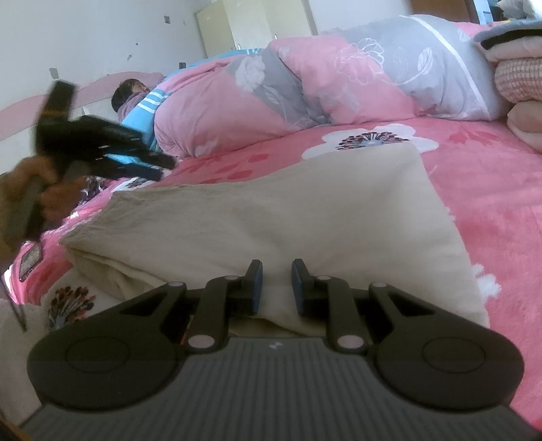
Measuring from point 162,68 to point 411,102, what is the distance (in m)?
1.881

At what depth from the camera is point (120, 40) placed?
122.8 cm

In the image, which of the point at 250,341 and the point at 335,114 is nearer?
the point at 250,341

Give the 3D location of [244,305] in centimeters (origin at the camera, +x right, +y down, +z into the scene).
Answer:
(-1.1, 3.5, 8.7)

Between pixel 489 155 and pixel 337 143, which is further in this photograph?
pixel 337 143

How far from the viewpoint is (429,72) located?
1.278ft

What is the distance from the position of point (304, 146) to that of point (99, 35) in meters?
1.668

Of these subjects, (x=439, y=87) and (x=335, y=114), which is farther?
(x=335, y=114)

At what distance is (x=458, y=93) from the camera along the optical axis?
385 millimetres

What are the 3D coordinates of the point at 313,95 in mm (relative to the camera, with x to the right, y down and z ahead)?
(89, -268, 550)

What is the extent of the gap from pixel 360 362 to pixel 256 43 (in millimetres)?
2407

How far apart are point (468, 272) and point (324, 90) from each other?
0.516m

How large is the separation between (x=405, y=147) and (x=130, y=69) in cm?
184.7

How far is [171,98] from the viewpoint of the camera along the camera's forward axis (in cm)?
62.4

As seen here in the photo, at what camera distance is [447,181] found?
23.0 centimetres

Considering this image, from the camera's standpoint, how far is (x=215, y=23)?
1906mm

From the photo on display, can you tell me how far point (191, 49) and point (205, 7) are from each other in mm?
518

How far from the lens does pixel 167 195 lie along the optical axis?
1.012 feet

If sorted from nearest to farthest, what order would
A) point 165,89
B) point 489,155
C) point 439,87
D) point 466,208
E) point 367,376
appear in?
point 367,376 < point 466,208 < point 489,155 < point 439,87 < point 165,89

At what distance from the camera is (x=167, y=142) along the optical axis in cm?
70.9

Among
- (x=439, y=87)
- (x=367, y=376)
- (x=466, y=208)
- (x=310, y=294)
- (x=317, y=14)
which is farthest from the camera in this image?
(x=317, y=14)

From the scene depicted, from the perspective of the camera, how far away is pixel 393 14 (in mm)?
1654

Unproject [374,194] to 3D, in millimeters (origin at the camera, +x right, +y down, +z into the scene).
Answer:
(74, -12, 179)
